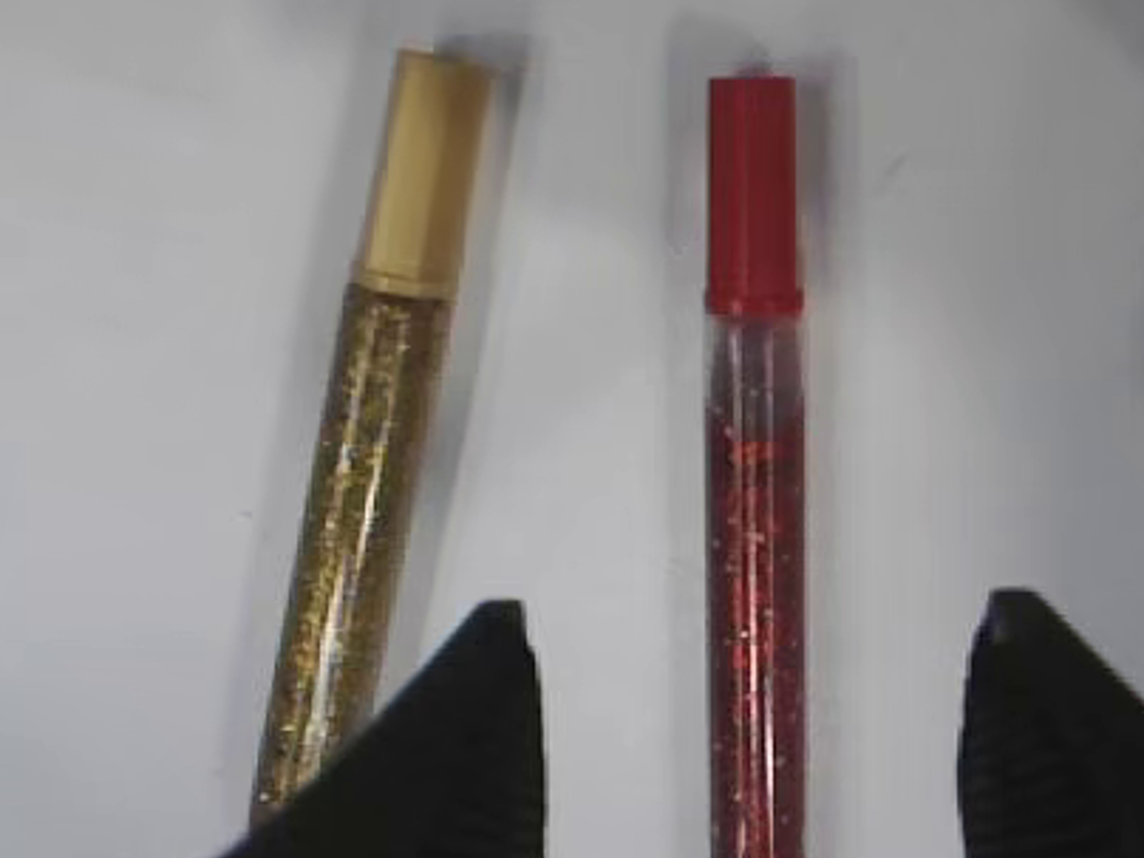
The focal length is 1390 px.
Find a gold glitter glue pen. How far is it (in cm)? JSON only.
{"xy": [406, 270], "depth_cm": 18.7}
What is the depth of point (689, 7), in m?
0.19
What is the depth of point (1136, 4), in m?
0.19
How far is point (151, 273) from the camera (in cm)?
19.8
